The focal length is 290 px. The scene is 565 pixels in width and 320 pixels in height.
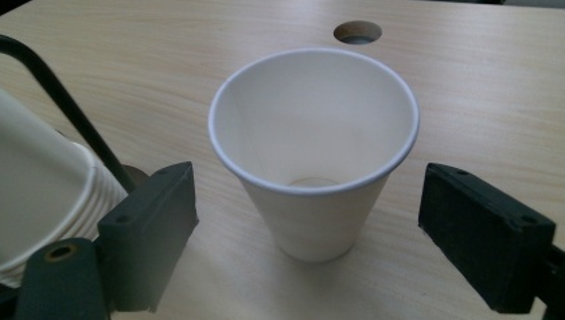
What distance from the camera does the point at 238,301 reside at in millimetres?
151

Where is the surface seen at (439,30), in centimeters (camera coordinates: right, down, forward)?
(15.6, -12.9, 28.9)

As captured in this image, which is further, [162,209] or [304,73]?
[304,73]

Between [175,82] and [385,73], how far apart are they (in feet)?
0.734

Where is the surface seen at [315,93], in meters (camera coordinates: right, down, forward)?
(0.016, -0.033, 0.145)

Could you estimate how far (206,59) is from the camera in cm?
30.3

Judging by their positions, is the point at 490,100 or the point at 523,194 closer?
the point at 523,194

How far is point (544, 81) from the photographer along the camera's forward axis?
227 mm

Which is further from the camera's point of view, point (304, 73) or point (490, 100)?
point (490, 100)

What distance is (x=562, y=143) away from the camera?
0.625 ft

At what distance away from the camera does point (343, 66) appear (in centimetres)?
13.3

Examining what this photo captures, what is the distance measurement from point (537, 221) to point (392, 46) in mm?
253

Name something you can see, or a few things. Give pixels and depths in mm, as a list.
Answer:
- single white paper cup [314,153]: 175 mm

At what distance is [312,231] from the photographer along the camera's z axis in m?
0.118

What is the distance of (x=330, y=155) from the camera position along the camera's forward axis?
0.172 meters

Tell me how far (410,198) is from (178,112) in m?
0.197

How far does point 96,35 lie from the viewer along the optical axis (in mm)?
372

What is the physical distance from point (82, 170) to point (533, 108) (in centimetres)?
29.0
